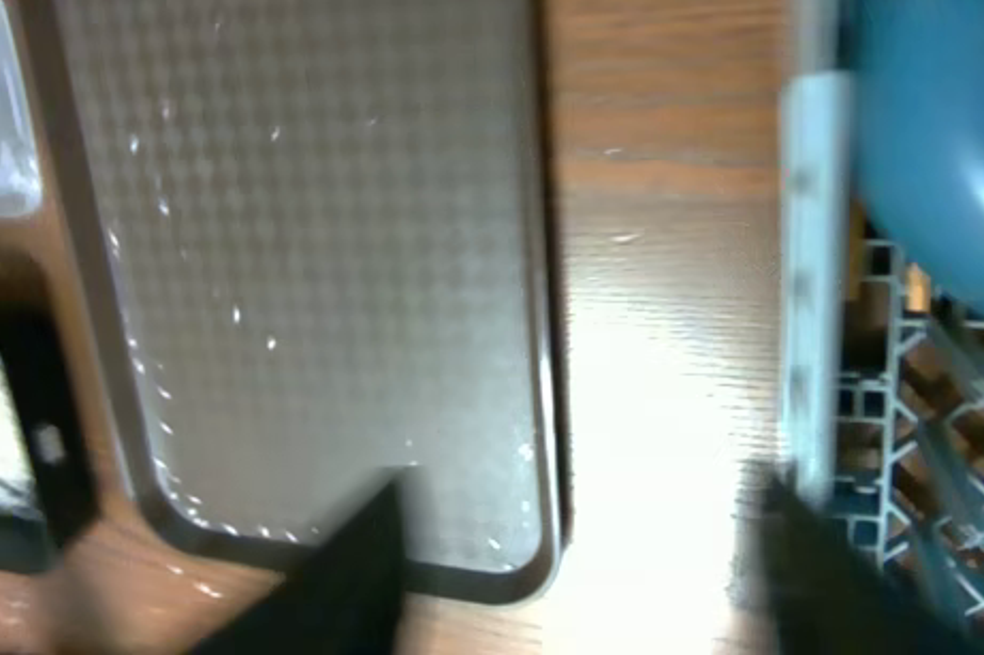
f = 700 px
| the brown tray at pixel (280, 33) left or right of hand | Left |
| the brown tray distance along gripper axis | 0.301 m |
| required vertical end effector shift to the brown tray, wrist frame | Up 0.034 m |
